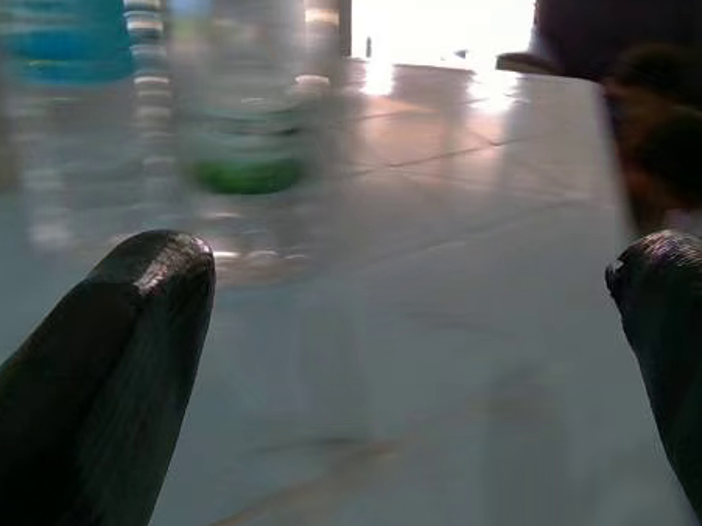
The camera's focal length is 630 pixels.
| camera proximity the spot at (671, 402) vs the spot at (80, 517) | the spot at (80, 517) |
| straight-line distance the spot at (80, 517) to the spot at (537, 185) | 46 cm |
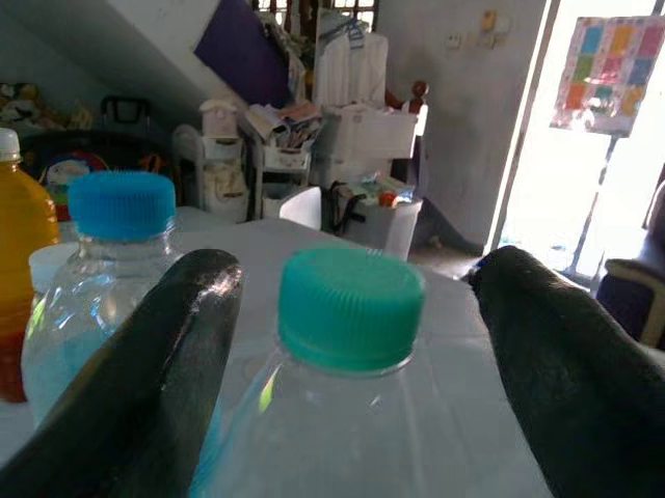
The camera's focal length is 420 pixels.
| straight-line distance the spot at (113, 258) to the teal cap at (351, 305) | 9 cm |
